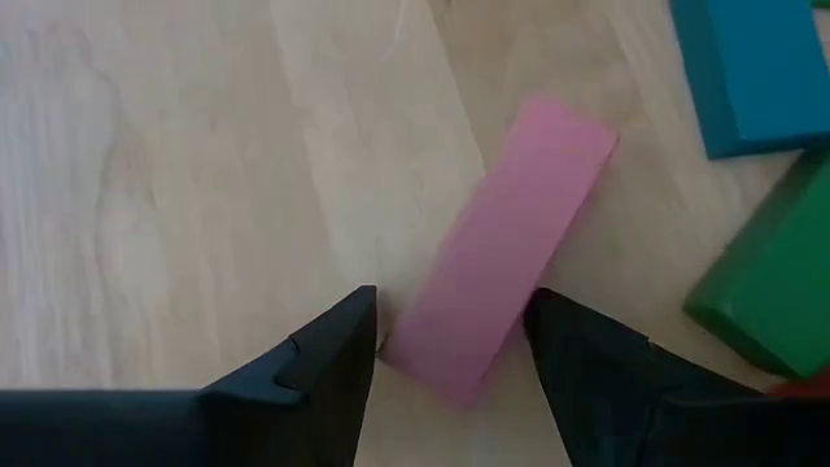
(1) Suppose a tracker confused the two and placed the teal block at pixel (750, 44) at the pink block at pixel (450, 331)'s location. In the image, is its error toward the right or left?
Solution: left
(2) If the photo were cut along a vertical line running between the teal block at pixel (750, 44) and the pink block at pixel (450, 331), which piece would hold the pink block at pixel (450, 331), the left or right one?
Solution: left
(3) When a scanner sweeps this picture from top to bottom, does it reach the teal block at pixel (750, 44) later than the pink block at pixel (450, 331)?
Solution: no
